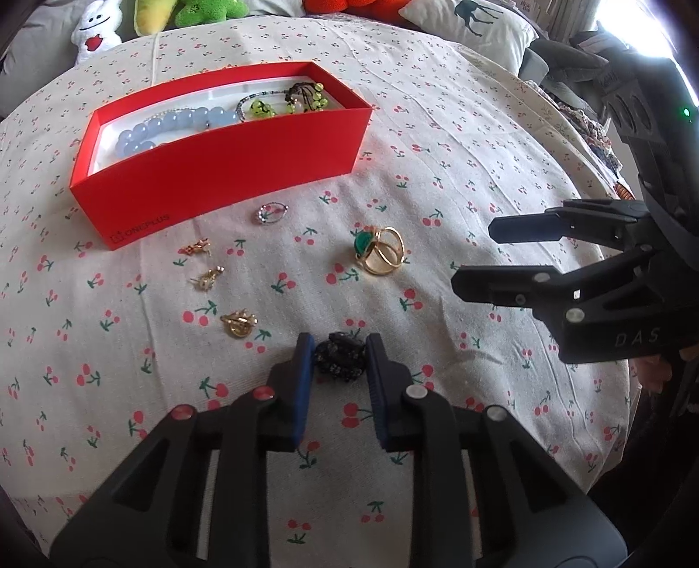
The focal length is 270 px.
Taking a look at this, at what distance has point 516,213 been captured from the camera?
20.7 cm

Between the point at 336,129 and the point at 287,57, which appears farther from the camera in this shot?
the point at 287,57

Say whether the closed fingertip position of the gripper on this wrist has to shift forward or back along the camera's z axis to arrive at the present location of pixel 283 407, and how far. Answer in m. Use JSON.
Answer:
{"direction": "back", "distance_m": 0.057}

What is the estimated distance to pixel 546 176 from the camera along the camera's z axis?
0.865ft

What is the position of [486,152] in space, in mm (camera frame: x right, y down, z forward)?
(169, -139, 249)

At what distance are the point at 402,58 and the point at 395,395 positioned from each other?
1.657 ft

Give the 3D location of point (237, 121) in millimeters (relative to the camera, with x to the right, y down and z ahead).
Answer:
(-62, -95, 138)

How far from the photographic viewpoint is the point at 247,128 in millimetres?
115

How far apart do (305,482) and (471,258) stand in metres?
0.162

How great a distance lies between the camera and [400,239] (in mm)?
153

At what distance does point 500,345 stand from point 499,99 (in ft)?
1.632

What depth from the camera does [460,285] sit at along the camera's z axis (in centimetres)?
12.1

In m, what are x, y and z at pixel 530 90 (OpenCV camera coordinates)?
(0.393, -0.377, 0.342)

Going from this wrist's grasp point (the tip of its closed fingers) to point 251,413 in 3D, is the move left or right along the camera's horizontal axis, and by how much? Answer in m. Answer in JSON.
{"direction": "left", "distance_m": 0.025}

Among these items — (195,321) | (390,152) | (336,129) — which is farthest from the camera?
(390,152)

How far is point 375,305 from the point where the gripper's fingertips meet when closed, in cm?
2.9

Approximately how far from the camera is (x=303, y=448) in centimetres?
9.7

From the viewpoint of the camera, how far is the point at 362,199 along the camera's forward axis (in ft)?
0.575

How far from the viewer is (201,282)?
0.127 meters

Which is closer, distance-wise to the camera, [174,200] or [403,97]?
[174,200]

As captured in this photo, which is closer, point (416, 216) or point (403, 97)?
point (416, 216)

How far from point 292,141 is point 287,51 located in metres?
0.280

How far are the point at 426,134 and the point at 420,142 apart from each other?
2.3 cm

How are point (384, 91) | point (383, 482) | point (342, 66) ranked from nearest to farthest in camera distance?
point (383, 482) < point (384, 91) < point (342, 66)

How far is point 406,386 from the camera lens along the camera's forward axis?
0.082 meters

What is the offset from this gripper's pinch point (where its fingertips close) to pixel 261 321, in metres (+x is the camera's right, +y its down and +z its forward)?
(-0.037, -0.012, -0.005)

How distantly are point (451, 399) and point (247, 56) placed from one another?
0.404m
